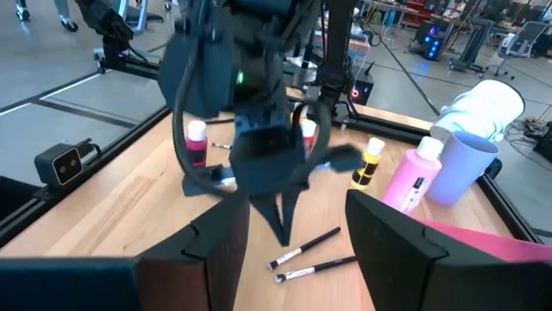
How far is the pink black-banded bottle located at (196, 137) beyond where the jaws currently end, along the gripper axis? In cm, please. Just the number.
31.1
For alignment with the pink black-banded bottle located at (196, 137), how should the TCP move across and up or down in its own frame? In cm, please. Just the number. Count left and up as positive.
(13.0, -7.2)
